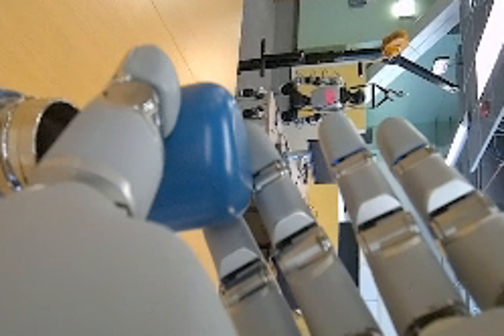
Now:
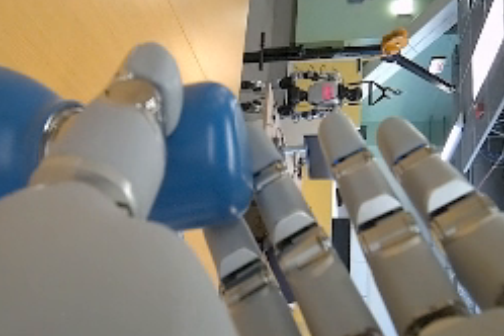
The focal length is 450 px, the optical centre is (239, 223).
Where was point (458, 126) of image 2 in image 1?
[464, 126]
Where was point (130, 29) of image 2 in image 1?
[117, 39]
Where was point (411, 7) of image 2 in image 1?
[413, 8]
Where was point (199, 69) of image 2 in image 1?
[192, 75]
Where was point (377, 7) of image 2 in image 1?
[379, 10]
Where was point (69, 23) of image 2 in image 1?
[51, 34]
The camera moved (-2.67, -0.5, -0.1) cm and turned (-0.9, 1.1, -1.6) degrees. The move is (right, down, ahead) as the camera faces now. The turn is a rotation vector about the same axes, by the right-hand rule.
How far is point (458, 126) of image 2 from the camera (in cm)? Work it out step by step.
Same point in image 1: (464, 126)
Lens distortion: small, but non-square pixels can throw off triangulation
Estimated depth ≈ 511.0 cm
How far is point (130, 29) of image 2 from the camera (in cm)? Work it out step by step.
Same point in image 1: (117, 39)
Lens distortion: small, but non-square pixels can throw off triangulation
Estimated depth ≈ 62.5 cm
